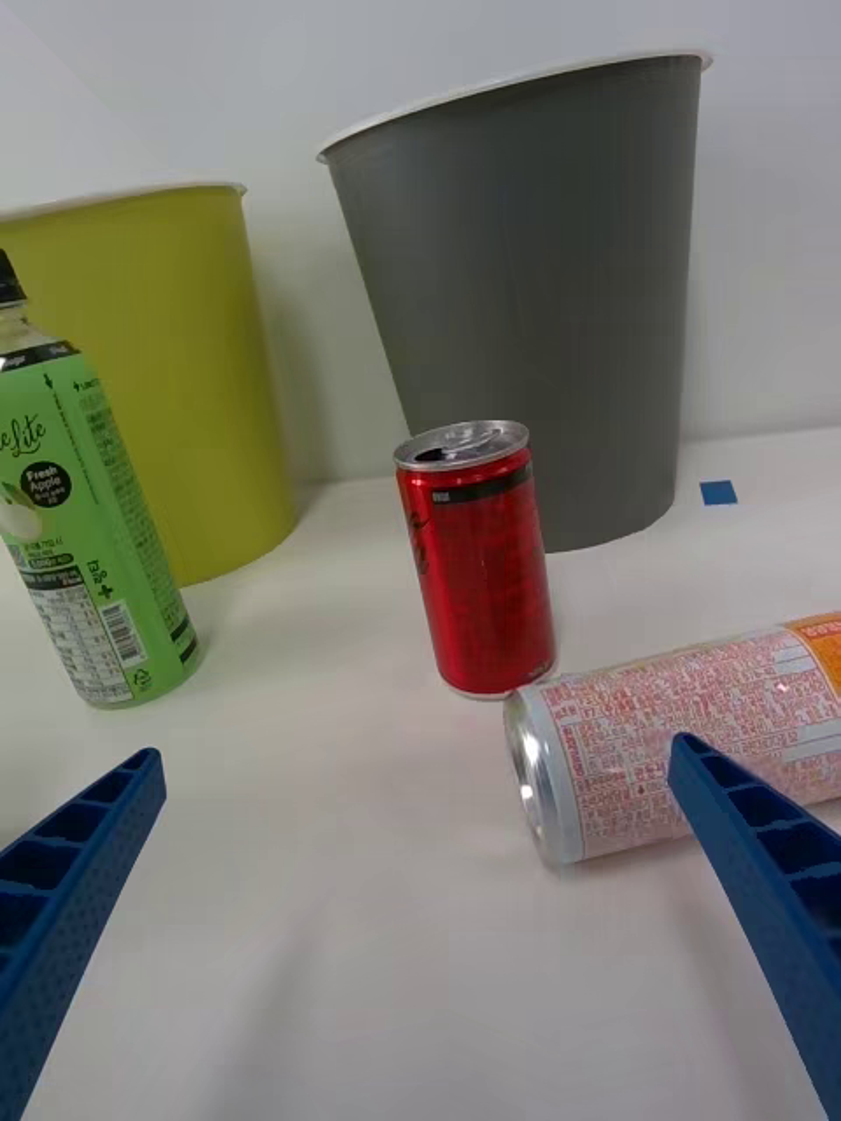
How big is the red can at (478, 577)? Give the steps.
Actual span ≈ 11.2 cm
Edges: (458, 425), (494, 696)
Apparent span = sqrt((494 - 458)^2 + (696 - 425)^2) = 273 px
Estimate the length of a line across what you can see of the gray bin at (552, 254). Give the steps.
Actual span ≈ 23.1 cm
Edges: (509, 84), (621, 535)
Apparent span = sqrt((621 - 509)^2 + (535 - 84)^2) = 465 px
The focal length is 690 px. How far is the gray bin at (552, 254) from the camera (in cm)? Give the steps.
Depth = focal length * actual span / apparent span = 690 * 23.1 / 465 = 34.3 cm
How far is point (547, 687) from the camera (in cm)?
20.5
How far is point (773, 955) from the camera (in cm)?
9.9
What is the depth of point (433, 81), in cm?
44.3
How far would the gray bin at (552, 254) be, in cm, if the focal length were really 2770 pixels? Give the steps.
Depth = focal length * actual span / apparent span = 2770 * 23.1 / 465 = 137.6 cm
